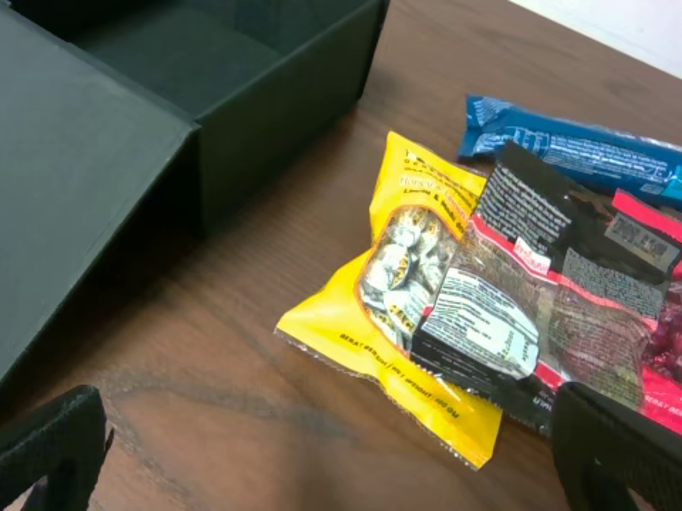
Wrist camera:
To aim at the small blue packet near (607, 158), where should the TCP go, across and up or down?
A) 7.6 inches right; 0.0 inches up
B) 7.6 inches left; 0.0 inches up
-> A
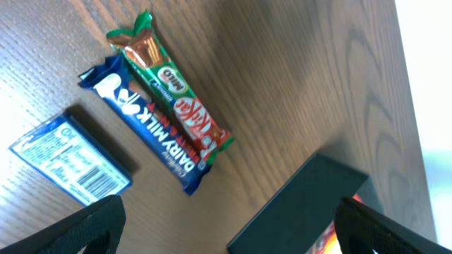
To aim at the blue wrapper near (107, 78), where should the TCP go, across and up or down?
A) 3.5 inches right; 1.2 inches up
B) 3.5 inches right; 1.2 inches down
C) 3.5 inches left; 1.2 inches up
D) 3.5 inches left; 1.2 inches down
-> C
